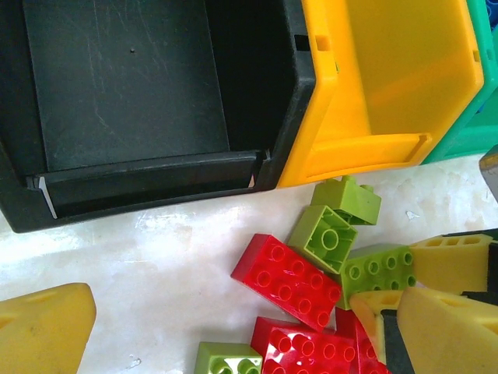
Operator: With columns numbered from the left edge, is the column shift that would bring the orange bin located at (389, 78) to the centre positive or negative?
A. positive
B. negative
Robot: B
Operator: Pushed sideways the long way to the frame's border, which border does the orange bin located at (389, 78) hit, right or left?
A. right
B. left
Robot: B
